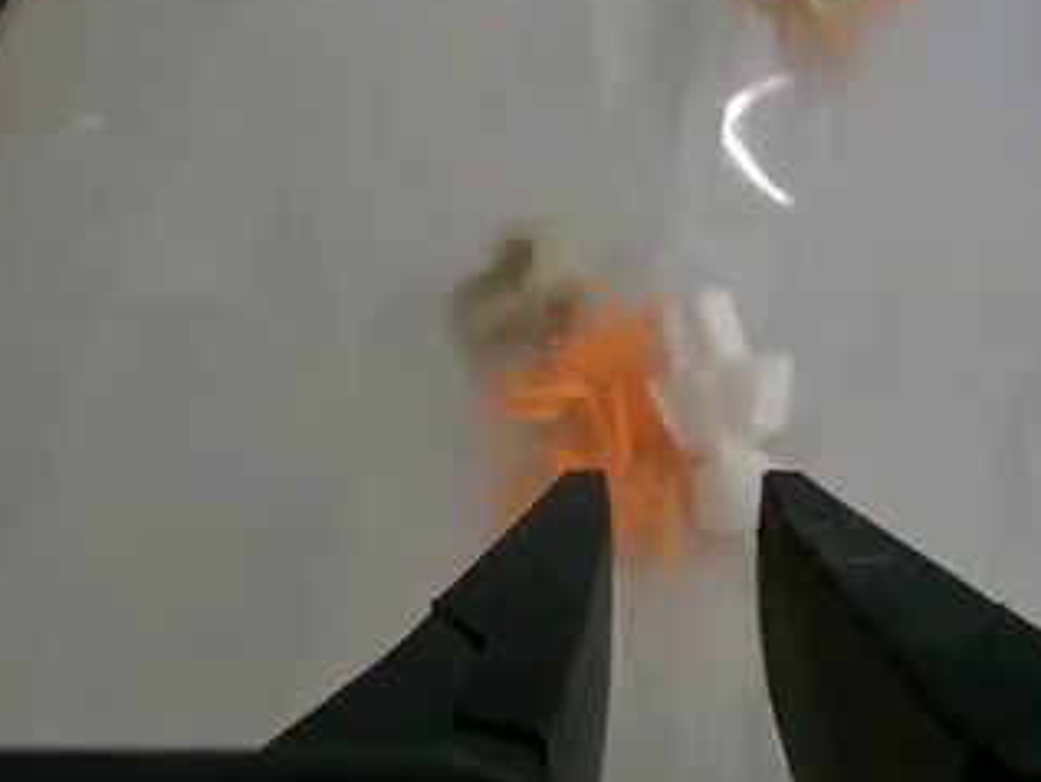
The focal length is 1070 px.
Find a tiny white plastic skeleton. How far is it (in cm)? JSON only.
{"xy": [724, 389], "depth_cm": 15.0}
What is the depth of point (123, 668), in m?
0.15
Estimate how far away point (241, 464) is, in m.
0.17
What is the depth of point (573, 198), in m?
0.18
